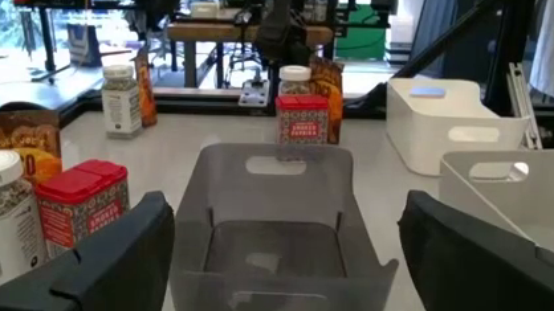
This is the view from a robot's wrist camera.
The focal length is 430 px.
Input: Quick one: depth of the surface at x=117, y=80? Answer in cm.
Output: Around 67.0 cm
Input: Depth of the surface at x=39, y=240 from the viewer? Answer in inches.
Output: Around 13.9 in
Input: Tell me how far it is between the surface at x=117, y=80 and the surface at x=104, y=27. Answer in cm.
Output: Around 314.4 cm
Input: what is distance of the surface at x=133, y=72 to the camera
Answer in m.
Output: Around 0.682 m
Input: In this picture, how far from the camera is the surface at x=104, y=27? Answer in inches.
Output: Around 134.9 in
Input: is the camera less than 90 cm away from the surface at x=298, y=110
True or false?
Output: True
